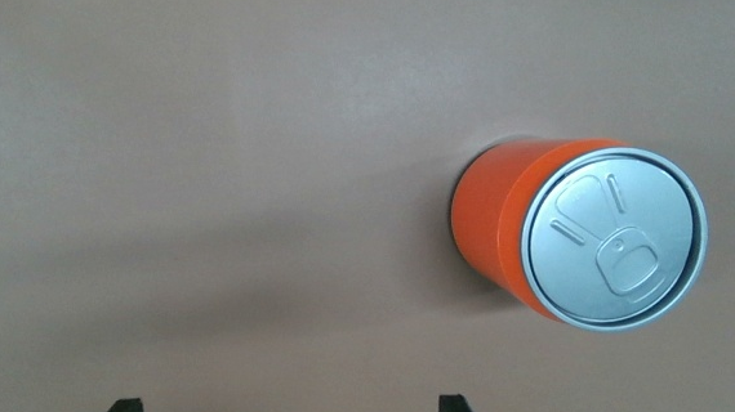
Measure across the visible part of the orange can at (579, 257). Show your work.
Physical size ≈ 16.7 cm
Endpoints: (579, 140), (579, 326)
Size in pixels = 326 - 140 = 186 px
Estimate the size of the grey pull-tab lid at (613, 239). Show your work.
Physical size ≈ 16.3 cm
Endpoints: (522, 239), (707, 239)
Size in pixels = 707 - 522 = 185 px
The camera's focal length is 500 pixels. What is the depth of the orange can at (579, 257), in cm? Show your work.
Distance from the camera = focal length * physical size / size in pixels = 500 * 16.7 / 186 = 44.9 cm
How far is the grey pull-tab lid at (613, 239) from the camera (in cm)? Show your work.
Distance from the camera = focal length * physical size / size in pixels = 500 * 16.3 / 185 = 44.1 cm
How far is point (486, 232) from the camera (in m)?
0.504
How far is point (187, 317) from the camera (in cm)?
65.4
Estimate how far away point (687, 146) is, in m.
0.624
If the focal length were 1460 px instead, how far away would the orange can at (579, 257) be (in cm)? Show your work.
Distance from the camera = focal length * physical size / size in pixels = 1460 * 16.7 / 186 = 131.1 cm
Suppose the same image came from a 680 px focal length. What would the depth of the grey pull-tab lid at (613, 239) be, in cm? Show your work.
Distance from the camera = focal length * physical size / size in pixels = 680 * 16.3 / 185 = 59.9 cm
